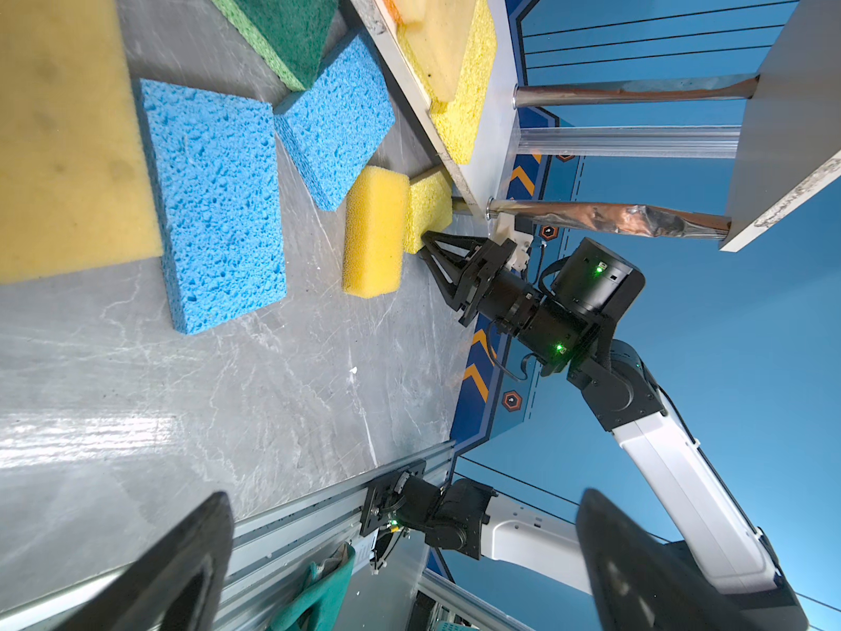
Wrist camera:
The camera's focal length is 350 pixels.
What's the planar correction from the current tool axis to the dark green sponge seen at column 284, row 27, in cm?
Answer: 7.0 left, 13.4 up
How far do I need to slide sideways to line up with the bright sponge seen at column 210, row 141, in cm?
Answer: 10.3 left
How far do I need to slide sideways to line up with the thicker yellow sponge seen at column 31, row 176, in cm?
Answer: 13.6 left
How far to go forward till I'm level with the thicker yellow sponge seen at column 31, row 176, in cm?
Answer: 7.7
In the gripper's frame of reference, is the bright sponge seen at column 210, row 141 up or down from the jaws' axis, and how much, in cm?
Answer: 7.8 up
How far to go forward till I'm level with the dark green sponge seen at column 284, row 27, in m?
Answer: 0.199
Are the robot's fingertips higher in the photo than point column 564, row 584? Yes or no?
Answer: Yes
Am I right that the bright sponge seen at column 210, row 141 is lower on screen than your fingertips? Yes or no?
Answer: No
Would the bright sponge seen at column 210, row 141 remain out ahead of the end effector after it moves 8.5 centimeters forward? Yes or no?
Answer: Yes
